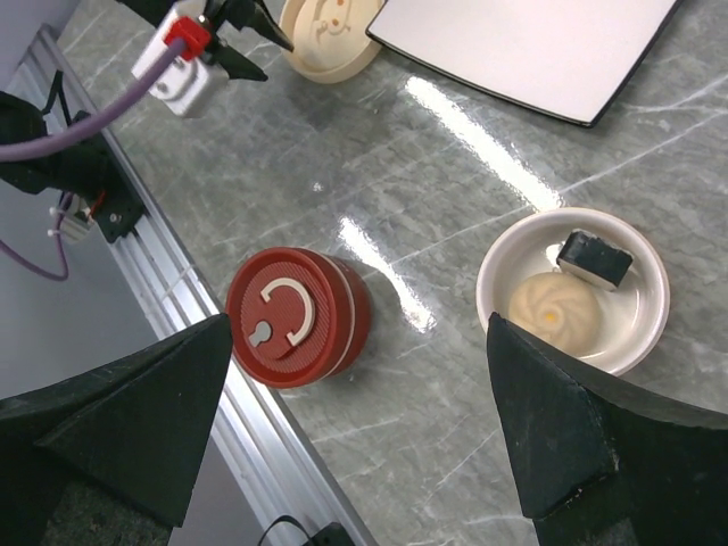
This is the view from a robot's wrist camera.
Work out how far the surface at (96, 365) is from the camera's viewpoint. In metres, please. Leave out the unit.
0.558

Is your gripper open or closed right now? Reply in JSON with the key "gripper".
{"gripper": "open"}

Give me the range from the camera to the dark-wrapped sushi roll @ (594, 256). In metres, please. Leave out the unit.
0.276

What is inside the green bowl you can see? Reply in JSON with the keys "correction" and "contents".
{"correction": "the bowl is white, not green", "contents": "a beige bun-like item and a dark-wrapped piece that looks like a sushi roll"}

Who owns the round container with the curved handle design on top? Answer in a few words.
Can't tell from the photo.

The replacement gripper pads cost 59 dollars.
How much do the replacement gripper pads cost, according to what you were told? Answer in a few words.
59 dollars.

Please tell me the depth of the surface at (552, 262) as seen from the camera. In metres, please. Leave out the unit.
0.319

